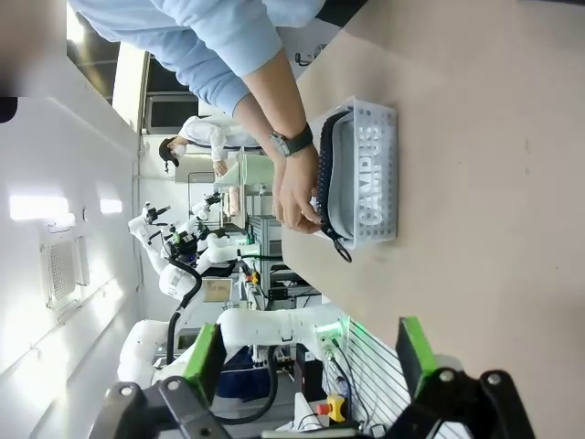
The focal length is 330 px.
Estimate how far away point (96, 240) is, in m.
3.474
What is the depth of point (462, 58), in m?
0.308
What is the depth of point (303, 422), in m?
1.004
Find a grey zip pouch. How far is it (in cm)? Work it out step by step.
Location: (342, 179)
Endpoints: (335, 114), (335, 247)
Size in the image = 247 - 114 = 133 px
Physical size ≈ 19.7 cm
Depth = focal length × physical size / size in the image = 330 × 19.7 / 133 = 48.9 cm
